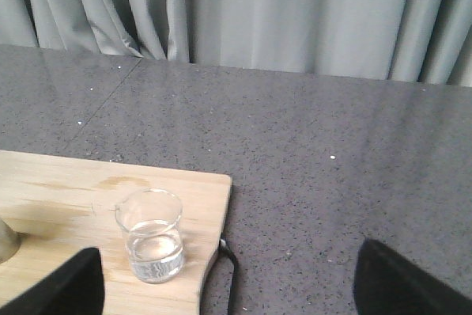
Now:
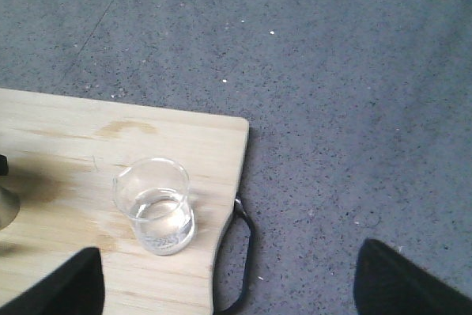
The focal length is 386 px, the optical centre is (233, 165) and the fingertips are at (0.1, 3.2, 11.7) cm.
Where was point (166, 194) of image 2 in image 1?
[161, 225]
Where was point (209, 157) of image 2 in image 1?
[196, 204]
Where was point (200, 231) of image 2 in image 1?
[188, 264]
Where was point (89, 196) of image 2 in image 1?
[86, 235]
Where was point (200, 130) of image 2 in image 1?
[189, 183]
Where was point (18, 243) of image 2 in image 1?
[16, 274]
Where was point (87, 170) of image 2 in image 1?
[85, 214]
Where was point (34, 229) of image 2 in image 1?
[32, 262]
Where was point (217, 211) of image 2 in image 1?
[204, 247]
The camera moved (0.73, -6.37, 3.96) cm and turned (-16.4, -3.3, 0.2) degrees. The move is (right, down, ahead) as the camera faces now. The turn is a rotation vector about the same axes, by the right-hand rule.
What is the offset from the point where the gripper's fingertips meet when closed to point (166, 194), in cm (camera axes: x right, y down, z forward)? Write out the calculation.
Same point in image 1: (161, 225)
Lens distortion: small
With the camera's turn undone = (161, 225) rotated by (16.4, 3.3, -0.2) degrees = (184, 114)
Disparity in y = 114 − 194 = -80 px
Pixels from centre = 114 − 165 = -51 px
Depth = (focal length × move down − pixels from centre × move ahead) ÷ disparity = (386 × (-6.37) − (-51) × 3.96) ÷ (-80) = (-2458.82 − (-201.96)) ÷ (-80) = -2256.86 ÷ (-80) = 28.2 cm
Right of the camera = (x − centre x) × depth ÷ focal length = (166 − 233) × 28.2 ÷ 386 = -4.9 cm
Down from the camera = (y − centre y) × depth ÷ focal length = (194 − 165) × 28.2 ÷ 386 = 2.1 cm
From the fingertips = (right, down, depth) − fingertips = (-4.9, 2.1, 28.2) − (0.1, 3.2, 11.7) = (-5.0, -1.1, 16.5) cm
Between the fingers? no
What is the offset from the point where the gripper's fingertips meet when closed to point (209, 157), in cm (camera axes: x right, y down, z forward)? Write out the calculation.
Same point in image 1: (196, 204)
Lens distortion: small
With the camera's turn undone = (196, 204) rotated by (16.4, 3.3, -0.2) degrees = (218, 93)
Disparity in y = 93 − 157 = -64 px
Pixels from centre = 93 − 165 = -72 px
Depth = (focal length × move down − pixels from centre × move ahead) ÷ disparity = (386 × (-6.37) − (-72) × 3.96) ÷ (-64) = (-2458.82 − (-285.12)) ÷ (-64) = -2173.7 ÷ (-64) = 34.0 cm
Right of the camera = (x − centre x) × depth ÷ focal length = (209 − 233) × 34.0 ÷ 386 = -2.1 cm
Down from the camera = (y − centre y) × depth ÷ focal length = (157 − 165) × 34.0 ÷ 386 = -0.7 cm
From the fingertips = (right, down, depth) − fingertips = (-2.1, -0.7, 34.0) − (0.1, 3.2, 11.7) = (-2.2, -3.9, 22.3) cm
Between the fingers? no
